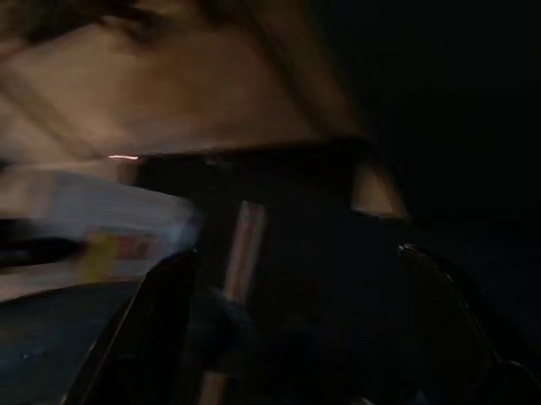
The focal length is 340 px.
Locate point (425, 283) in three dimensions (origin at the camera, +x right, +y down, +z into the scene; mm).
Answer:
(43, 24, 95)

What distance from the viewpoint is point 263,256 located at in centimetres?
82.7

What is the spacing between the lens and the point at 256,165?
962 mm

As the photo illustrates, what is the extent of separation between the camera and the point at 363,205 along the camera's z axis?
77.6 centimetres

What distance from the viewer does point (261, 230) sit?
2.826 feet

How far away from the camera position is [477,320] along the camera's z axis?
0.07m

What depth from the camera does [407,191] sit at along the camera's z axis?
526 millimetres

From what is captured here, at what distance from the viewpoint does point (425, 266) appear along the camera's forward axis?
0.315 feet

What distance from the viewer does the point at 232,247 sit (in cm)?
87.5

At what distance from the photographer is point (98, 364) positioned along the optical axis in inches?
2.55
